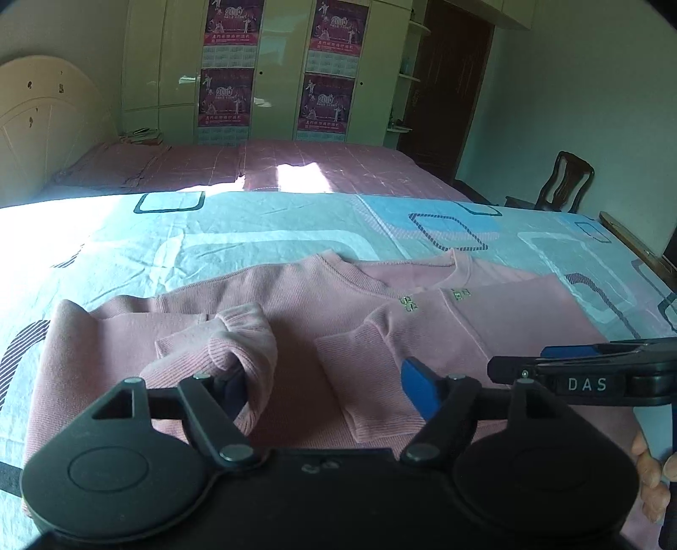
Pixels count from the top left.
Tell me the distance from the camera to the point at (288, 95).
Answer: 200.8 centimetres
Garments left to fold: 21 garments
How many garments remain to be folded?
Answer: 21 garments
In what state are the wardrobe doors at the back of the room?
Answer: The wardrobe doors are shut.
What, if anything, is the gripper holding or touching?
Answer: The left jaw of the gripper is touching a bunched part of the pink garment.
How far does the dark door at (452, 84) lie from the point of view of this shot?
Answer: 260.8 centimetres
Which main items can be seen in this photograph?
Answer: A garment on patterned fabric, a bed with a headboard, a wardrobe with posters, a chair, a door and a black gripper device can be seen.
